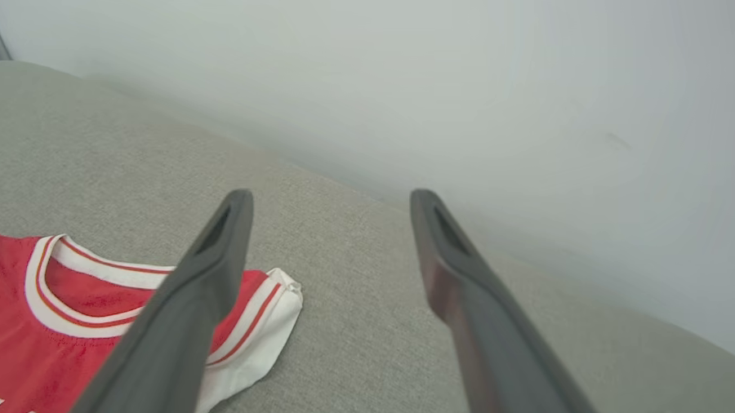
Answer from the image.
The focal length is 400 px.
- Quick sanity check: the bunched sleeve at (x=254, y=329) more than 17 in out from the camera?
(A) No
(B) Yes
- A
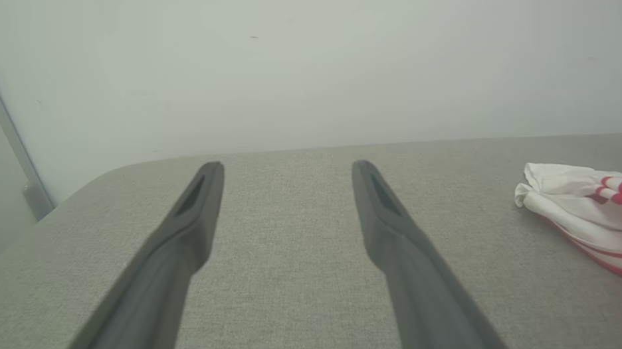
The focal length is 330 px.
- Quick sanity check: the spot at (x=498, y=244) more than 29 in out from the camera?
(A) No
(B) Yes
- A
